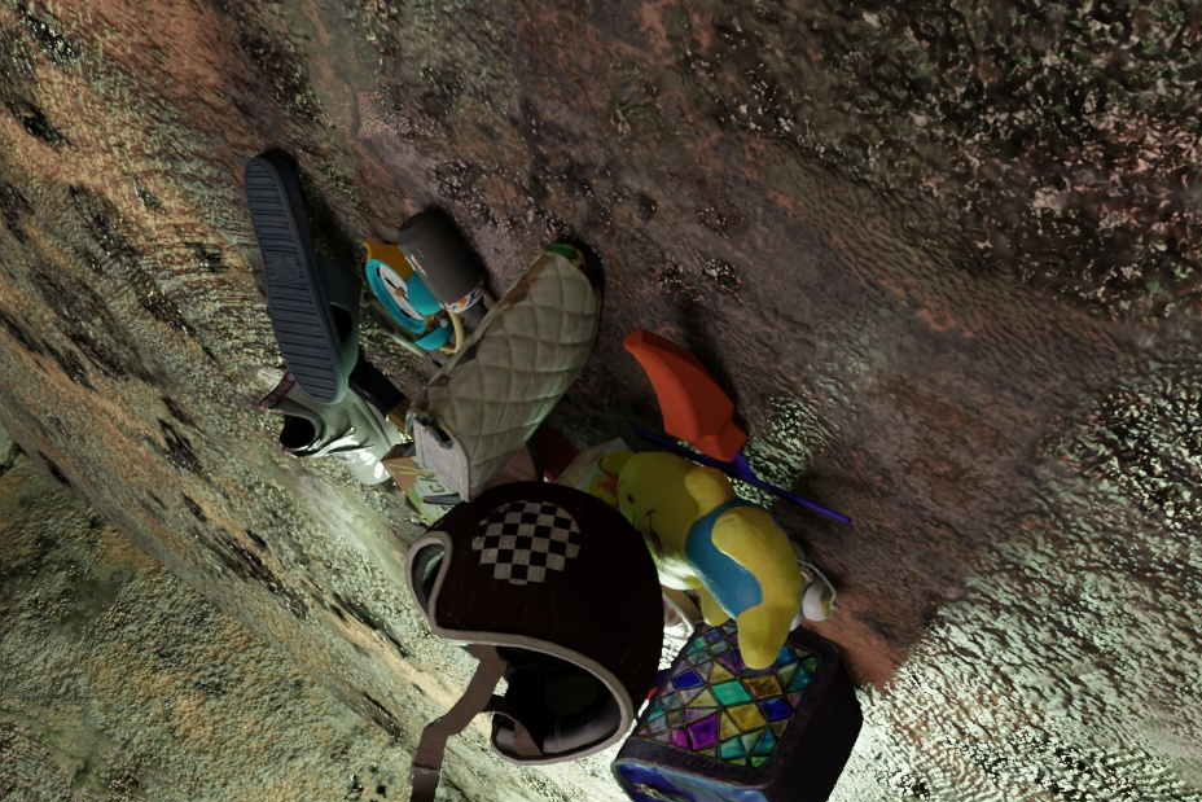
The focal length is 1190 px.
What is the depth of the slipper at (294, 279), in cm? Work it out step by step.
Opposite edges: (281, 154), (329, 405)
True size across the view ≈ 25.8 cm
Apparent size = √((329 − 281)² + (405 − 154)²) = 256 px
Depth = focal length × true size ÷ apparent size = 1190 × 25.8 ÷ 256 = 119.9 cm
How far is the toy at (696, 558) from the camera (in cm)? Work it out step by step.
Opposite edges: (612, 452), (793, 628)
True size across the view ≈ 21.6 cm
Apparent size = √((793 − 612)² + (628 − 452)²) = 252 px
Depth = focal length × true size ÷ apparent size = 1190 × 21.6 ÷ 252 = 102.0 cm
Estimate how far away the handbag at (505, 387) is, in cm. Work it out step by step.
Opposite edges: (585, 271), (418, 466)
True size across the view ≈ 20.5 cm
Apparent size = √((585 − 418)² + (466 − 271)²) = 257 px
Depth = focal length × true size ÷ apparent size = 1190 × 20.5 ÷ 257 = 94.9 cm
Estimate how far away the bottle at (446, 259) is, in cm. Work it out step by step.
Opposite edges: (412, 215), (482, 318)
True size across the view ≈ 11.0 cm
Apparent size = √((482 − 412)² + (318 − 215)²) = 125 px
Depth = focal length × true size ÷ apparent size = 1190 × 11.0 ÷ 125 = 104.7 cm
